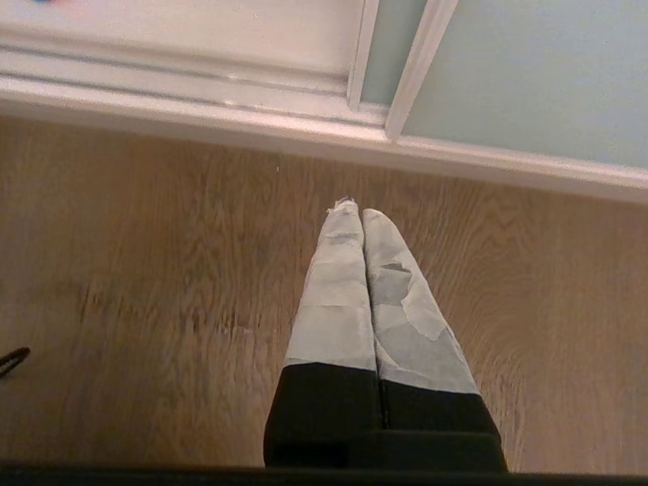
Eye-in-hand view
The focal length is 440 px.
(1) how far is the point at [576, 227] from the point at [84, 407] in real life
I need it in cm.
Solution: 80
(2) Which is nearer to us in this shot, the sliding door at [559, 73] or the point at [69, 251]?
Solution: sliding door at [559, 73]
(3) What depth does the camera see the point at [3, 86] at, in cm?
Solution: 62
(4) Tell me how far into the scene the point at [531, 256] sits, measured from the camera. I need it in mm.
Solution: 691
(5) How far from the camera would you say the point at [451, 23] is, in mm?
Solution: 394
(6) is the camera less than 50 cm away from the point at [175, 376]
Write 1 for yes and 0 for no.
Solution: 0
